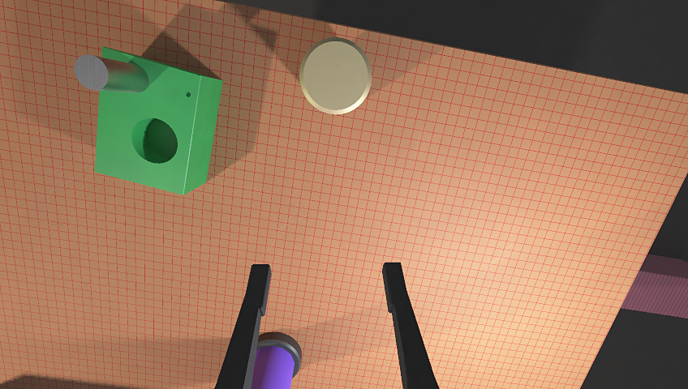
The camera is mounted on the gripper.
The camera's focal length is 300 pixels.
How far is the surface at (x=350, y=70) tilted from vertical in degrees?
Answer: ~90 degrees
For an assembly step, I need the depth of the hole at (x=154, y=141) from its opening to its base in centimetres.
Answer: ~3.1 cm
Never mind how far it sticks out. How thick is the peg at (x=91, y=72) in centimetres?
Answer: ~2.9 cm
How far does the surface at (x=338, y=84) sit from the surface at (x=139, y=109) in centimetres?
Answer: ~22.9 cm
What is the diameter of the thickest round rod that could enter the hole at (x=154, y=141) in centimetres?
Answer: ~5.2 cm
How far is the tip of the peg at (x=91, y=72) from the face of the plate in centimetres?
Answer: ~5.9 cm
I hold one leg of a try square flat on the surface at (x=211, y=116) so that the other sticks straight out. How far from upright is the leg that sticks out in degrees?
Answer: ~90 degrees
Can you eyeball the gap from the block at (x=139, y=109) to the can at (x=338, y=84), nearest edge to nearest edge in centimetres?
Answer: ~11.2 cm
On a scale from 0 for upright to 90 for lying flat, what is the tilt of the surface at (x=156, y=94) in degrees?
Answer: ~90 degrees
